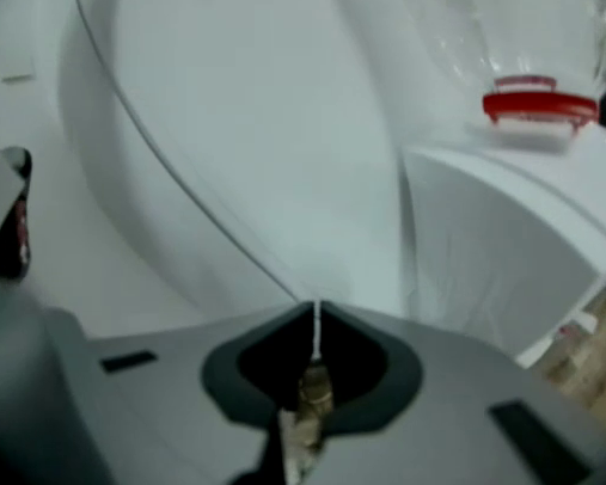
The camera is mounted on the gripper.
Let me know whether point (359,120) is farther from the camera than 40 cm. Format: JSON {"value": false}
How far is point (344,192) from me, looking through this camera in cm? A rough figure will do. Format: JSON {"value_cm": 29}
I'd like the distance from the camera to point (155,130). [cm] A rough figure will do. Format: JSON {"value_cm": 21}
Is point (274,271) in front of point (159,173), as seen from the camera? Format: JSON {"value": false}
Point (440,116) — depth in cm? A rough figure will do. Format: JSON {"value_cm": 21}
